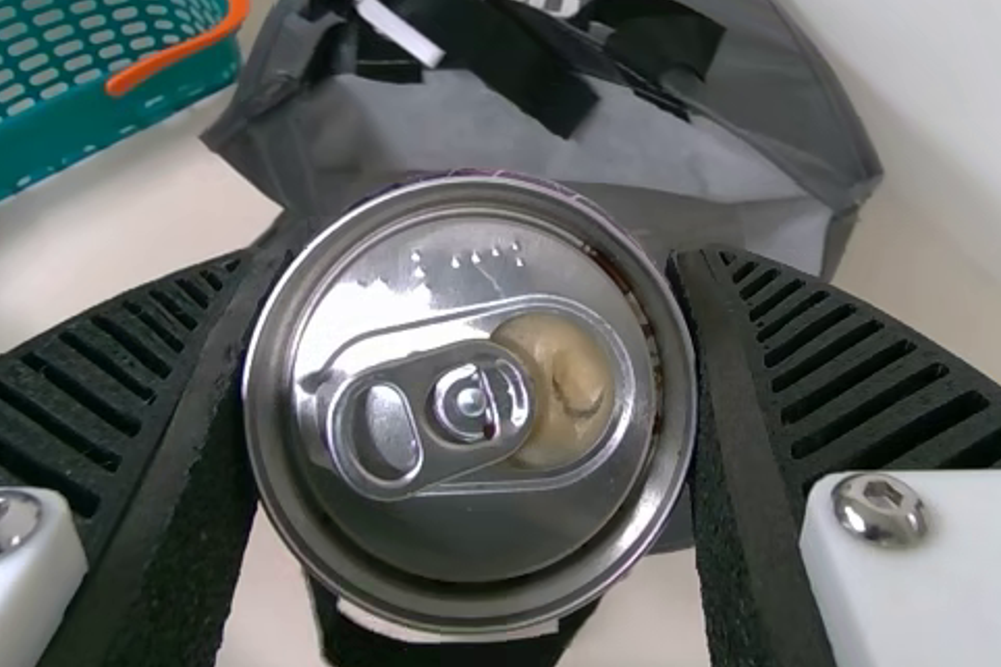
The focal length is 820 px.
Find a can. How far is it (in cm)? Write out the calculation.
Location: (472, 366)
Endpoints: (469, 175), (469, 632)
Apparent span = 632 - 175 = 457 px
Real span ≈ 5.4 cm
Depth = focal length · real span / apparent span = 820 · 5.4 / 457 = 9.7 cm
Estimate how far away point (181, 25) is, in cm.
79.3
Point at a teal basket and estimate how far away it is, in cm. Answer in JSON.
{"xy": [44, 38], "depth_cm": 76.0}
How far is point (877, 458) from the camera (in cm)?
7.7
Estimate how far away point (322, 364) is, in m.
0.098
